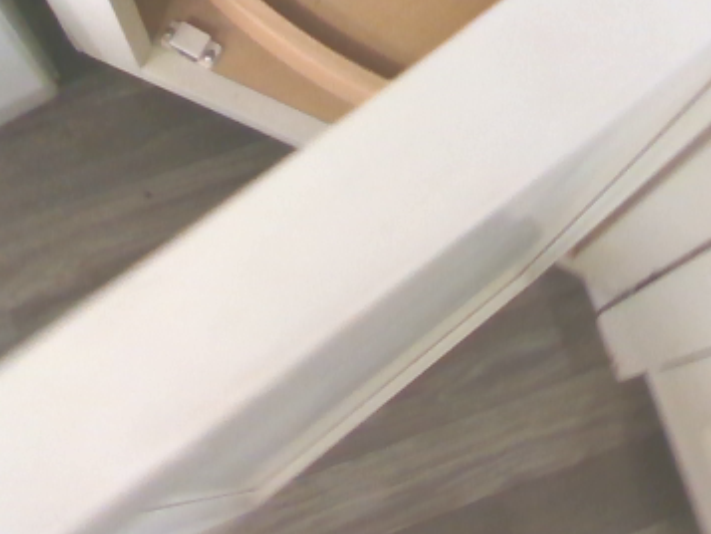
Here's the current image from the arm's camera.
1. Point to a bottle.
There isn't a bottle in this view.
